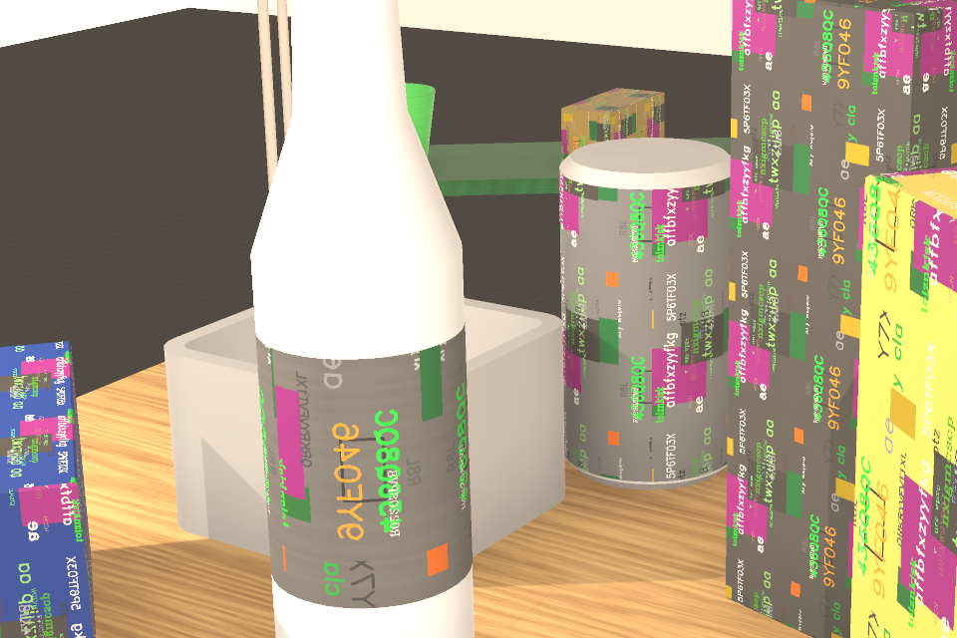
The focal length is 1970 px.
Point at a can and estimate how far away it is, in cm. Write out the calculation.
Position in the image: (645, 310)
Opposite edges: (644, 138), (644, 488)
Span in pixels = 488 - 138 = 350 px
Real span ≈ 13.2 cm
Distance = focal length × real span / span in pixels = 1970 × 13.2 / 350 = 74.3 cm
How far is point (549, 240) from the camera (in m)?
3.714
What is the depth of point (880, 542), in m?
0.417
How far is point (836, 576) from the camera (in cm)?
60.8
